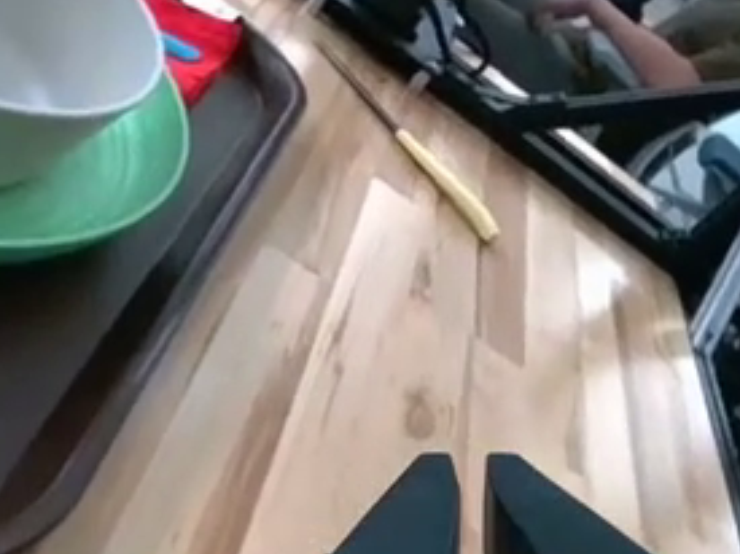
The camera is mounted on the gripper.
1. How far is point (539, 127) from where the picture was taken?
794 mm.
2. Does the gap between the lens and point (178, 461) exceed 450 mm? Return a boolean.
False
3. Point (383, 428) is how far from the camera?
413 mm.
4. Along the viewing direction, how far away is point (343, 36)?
748 mm.
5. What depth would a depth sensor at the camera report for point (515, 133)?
793 mm.
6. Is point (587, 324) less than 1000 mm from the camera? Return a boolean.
True
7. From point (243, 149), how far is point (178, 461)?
228 mm.
